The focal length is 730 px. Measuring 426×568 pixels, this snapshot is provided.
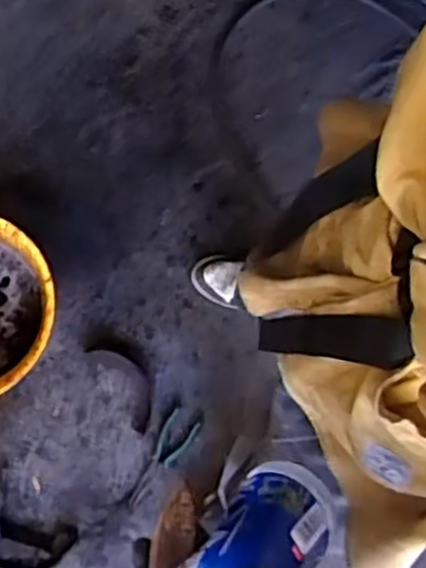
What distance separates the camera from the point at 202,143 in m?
1.545

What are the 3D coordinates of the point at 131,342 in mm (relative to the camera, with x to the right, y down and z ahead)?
(-164, 114, 1473)

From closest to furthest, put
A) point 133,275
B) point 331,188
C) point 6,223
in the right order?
point 331,188, point 6,223, point 133,275

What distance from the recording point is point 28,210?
1539 millimetres

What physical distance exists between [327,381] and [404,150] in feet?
0.709

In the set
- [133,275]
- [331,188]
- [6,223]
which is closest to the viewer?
[331,188]

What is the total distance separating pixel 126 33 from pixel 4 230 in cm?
53.7

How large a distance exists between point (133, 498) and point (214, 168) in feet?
2.213

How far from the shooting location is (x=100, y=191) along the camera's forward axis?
5.146ft

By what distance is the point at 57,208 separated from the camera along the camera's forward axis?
155.3cm

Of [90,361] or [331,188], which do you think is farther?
[90,361]

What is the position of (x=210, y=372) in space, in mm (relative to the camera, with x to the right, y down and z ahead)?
(-7, 172, 1489)

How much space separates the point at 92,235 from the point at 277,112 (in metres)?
0.480

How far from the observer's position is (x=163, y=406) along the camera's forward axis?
1459mm

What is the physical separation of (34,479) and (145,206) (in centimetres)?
58.6

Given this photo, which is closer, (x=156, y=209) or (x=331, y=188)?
(x=331, y=188)

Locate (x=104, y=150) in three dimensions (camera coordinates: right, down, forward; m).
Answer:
(-0.237, -0.291, 1.560)

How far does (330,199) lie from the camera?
56.5 centimetres

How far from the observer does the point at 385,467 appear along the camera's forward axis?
20.76 inches

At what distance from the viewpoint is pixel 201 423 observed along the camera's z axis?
146.0 cm

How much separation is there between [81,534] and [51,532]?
0.181 feet

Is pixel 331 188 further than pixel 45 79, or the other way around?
pixel 45 79

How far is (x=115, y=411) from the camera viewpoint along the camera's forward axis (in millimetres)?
1448
